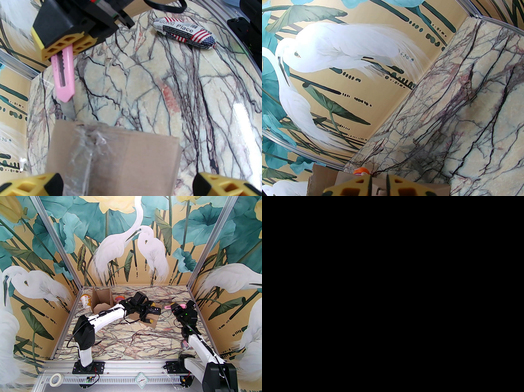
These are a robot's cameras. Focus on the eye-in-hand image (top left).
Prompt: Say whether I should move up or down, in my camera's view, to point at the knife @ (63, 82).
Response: up

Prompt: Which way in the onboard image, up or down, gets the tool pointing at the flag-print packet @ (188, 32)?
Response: up

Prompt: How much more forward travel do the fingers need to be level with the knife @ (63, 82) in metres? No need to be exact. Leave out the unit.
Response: 0.09

